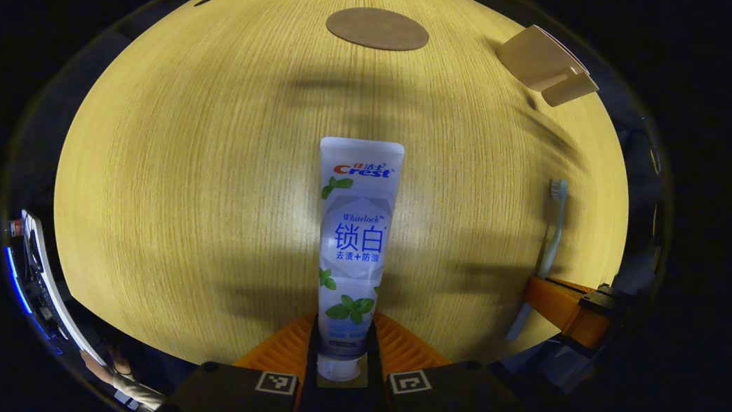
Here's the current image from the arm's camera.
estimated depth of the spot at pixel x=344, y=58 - 15.3cm
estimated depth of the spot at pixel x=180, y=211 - 15.0cm
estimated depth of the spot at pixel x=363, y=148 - 9.6cm
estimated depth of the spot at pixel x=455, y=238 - 17.7cm
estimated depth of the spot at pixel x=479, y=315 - 18.8cm
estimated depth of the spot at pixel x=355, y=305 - 9.9cm
